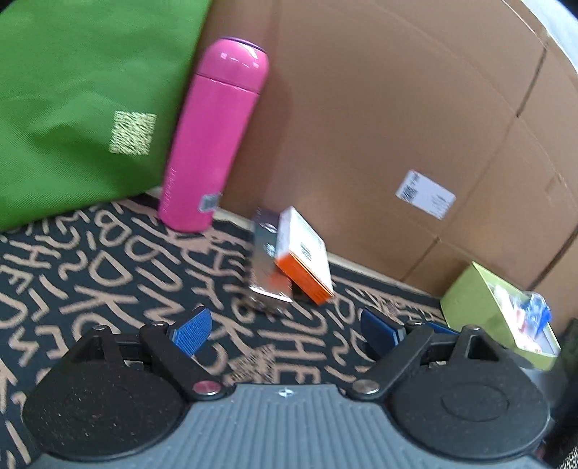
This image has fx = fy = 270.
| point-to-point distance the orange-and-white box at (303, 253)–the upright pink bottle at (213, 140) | 13 cm |
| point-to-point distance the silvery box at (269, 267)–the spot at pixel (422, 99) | 24 cm |
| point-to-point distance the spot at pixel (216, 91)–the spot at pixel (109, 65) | 10 cm |
